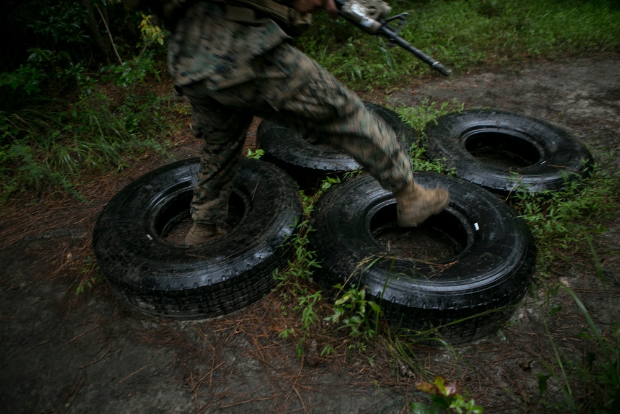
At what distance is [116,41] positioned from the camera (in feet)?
17.1

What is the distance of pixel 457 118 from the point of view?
3.52 metres

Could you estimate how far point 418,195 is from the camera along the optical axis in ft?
7.38

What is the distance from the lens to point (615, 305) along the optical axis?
2.26 m

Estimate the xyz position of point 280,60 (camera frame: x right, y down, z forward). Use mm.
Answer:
(-131, -648, 1714)

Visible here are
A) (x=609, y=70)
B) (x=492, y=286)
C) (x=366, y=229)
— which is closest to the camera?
(x=492, y=286)

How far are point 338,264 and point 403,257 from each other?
388 millimetres

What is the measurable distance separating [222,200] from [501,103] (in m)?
3.52

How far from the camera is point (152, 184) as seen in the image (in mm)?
2854

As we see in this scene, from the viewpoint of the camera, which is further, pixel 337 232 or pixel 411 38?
pixel 411 38

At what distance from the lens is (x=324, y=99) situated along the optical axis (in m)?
1.79

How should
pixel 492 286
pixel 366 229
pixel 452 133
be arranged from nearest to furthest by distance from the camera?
pixel 492 286 < pixel 366 229 < pixel 452 133

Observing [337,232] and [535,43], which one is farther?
[535,43]

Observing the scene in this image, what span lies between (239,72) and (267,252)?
1056mm

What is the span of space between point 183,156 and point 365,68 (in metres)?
2.60

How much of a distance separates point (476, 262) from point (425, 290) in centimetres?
38

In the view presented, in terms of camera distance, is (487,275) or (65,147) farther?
(65,147)

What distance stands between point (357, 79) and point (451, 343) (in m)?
3.66

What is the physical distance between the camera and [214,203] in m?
2.50

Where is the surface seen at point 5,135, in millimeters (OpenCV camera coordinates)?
(-3029, -710, 3852)

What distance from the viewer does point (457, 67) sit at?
509 cm

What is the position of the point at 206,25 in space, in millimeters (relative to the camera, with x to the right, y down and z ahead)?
(-456, -800, 1709)

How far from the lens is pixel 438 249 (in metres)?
2.73
